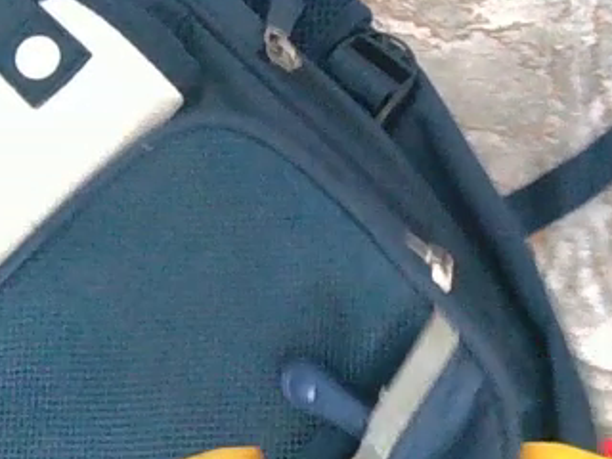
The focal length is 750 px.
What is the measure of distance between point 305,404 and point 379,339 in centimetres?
3.1

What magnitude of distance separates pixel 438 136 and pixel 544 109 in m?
0.118

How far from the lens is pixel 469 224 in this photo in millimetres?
288

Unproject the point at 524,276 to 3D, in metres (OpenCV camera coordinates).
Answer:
(0.084, 0.018, 0.283)

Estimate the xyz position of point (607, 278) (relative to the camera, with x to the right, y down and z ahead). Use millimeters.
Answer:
(150, 24, 361)

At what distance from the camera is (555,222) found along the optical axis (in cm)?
36.3

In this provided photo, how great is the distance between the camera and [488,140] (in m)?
0.368

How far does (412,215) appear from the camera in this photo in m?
0.267

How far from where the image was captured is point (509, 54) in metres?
0.381

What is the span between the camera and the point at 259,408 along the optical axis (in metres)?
0.232

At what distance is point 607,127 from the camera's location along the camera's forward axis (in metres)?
0.381

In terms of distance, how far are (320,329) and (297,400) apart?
23 millimetres

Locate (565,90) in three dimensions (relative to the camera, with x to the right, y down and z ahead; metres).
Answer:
(0.136, -0.073, 0.382)

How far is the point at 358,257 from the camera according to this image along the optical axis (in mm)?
238

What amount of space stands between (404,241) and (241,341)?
0.060 metres

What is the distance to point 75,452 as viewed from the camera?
0.740ft

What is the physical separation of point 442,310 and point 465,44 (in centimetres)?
19.0
